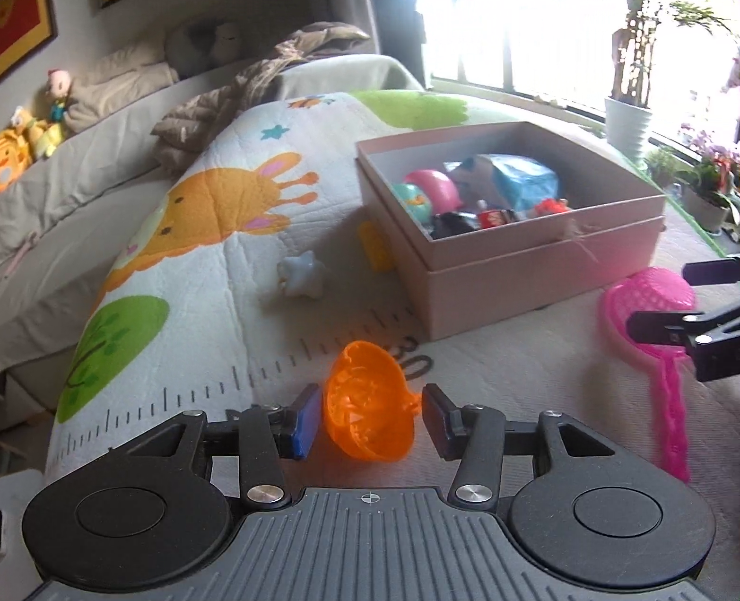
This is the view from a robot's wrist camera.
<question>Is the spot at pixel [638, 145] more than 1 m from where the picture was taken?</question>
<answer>yes</answer>
